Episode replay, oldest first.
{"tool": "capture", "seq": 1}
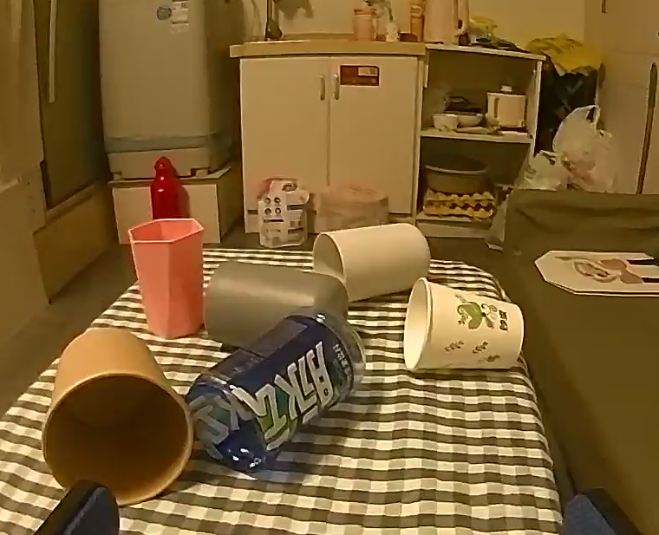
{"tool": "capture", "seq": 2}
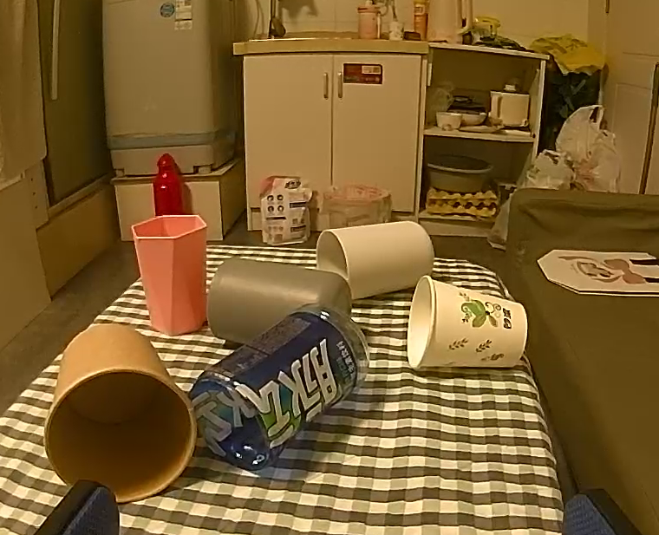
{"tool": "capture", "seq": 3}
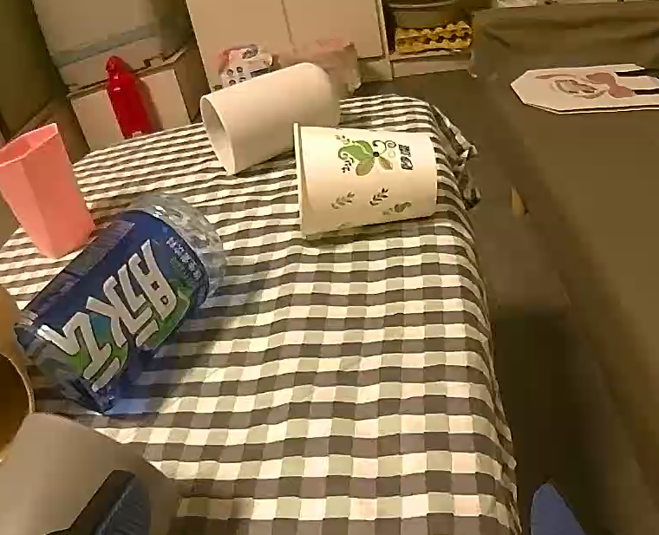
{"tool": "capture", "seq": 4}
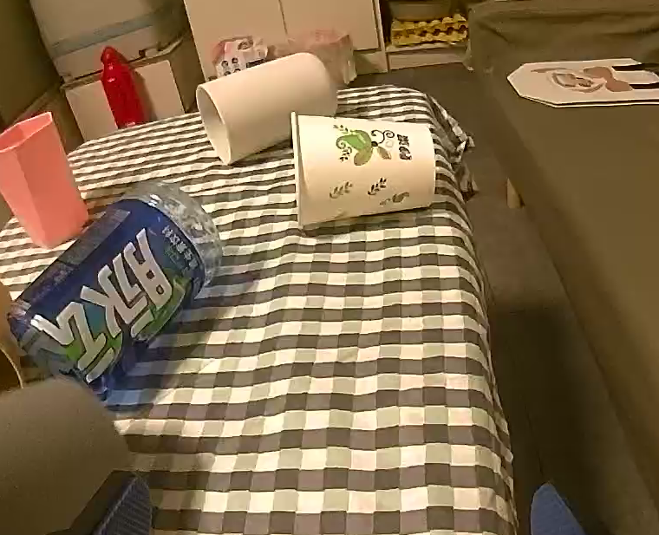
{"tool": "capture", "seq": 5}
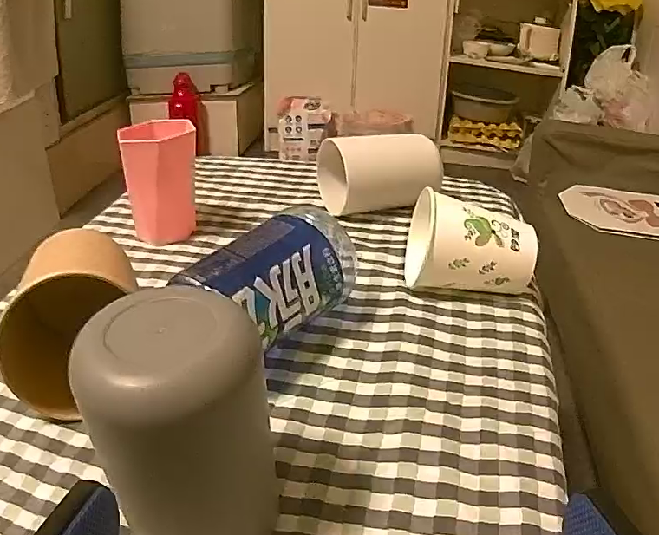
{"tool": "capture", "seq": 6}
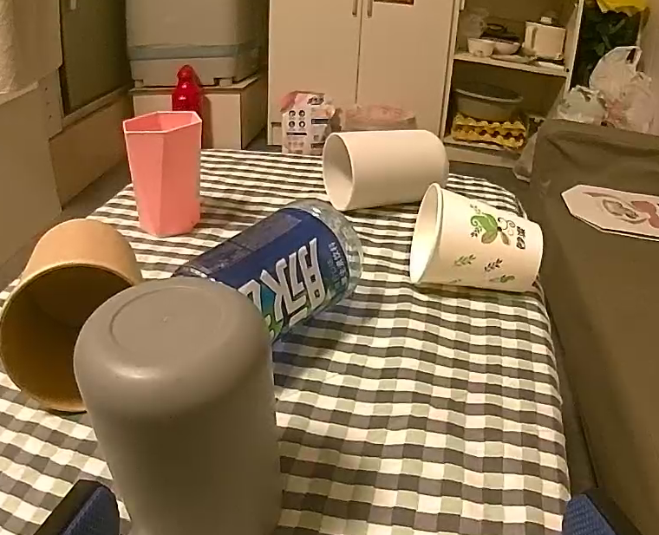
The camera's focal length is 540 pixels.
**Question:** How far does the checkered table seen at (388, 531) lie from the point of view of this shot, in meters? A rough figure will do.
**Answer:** Approx. 0.2 metres.

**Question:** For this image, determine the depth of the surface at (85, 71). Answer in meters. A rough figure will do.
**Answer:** Approx. 1.7 metres.

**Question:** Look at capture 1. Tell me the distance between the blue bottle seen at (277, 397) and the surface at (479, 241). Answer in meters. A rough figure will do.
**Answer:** Approx. 2.0 metres.

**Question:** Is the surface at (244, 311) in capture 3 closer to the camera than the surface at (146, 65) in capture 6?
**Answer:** Yes.

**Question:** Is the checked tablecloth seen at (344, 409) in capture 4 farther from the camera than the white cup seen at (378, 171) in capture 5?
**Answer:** No.

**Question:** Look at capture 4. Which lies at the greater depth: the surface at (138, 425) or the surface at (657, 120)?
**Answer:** The surface at (657, 120).

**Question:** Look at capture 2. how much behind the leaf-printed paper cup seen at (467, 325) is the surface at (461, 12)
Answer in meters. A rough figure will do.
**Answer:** Approx. 1.6 metres.

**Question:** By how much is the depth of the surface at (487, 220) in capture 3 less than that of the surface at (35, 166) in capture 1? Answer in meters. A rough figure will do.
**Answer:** 0.3 metres.

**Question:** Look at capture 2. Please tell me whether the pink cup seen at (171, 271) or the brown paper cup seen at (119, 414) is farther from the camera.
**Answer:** The pink cup.

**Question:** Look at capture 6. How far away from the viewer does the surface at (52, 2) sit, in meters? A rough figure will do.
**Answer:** Approx. 1.3 metres.

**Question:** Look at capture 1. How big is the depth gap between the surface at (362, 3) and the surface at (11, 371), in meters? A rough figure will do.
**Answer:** Approx. 0.9 metres.

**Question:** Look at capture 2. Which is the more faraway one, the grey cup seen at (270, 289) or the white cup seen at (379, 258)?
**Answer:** The white cup.

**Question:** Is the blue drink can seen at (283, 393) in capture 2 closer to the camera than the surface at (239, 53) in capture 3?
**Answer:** Yes.

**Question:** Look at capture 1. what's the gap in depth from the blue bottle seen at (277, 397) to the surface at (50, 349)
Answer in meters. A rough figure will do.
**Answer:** Approx. 1.1 metres.

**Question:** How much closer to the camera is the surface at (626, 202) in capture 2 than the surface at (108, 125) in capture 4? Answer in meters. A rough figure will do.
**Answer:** 0.8 metres.

